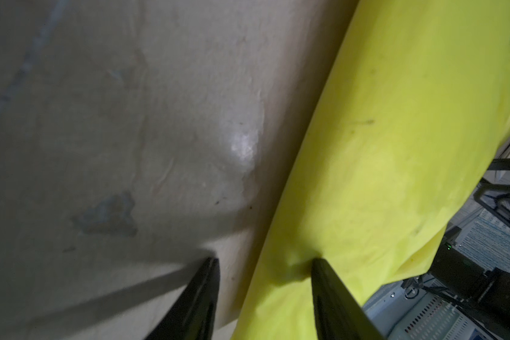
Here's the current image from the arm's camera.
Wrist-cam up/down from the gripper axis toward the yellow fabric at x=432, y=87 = up
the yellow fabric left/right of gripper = right
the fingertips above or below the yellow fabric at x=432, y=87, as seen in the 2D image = below
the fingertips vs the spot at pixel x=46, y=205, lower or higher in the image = lower
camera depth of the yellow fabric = 3.1 inches
